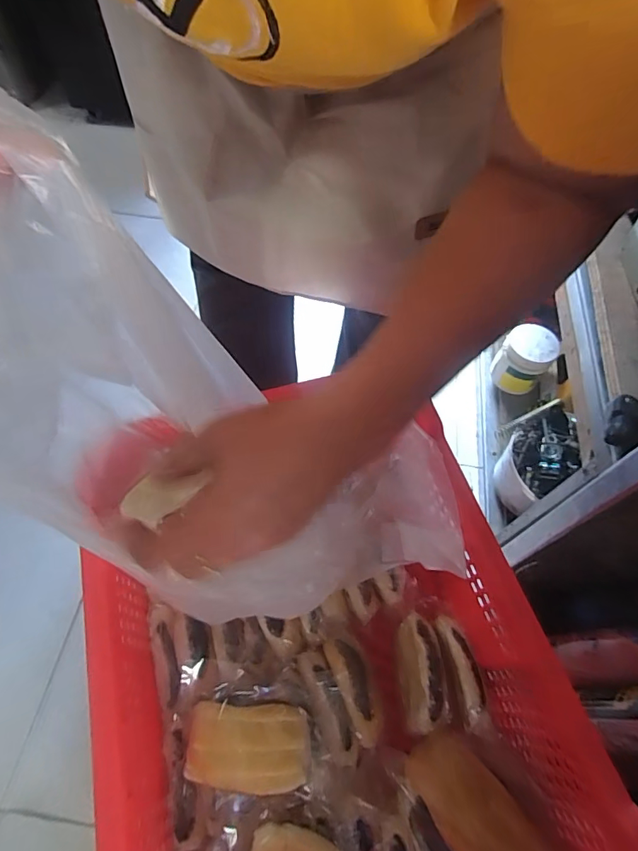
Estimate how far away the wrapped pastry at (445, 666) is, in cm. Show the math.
Endpoints: (414, 610), (432, 731)
True size ≈ 13.0 cm
Size in pixels = √((432 − 414)² + (731 − 610)²) = 122 px
Focal length ≈ 460 px
Depth = focal length × true size / size in pixels = 460 × 13.0 / 122 = 49.0 cm
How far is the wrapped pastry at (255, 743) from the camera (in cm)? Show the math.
Endpoints: (186, 748), (310, 748)
True size ≈ 11.2 cm
Size in pixels = 310 − 186 = 124 px
Depth = focal length × true size / size in pixels = 460 × 11.2 / 124 = 41.5 cm
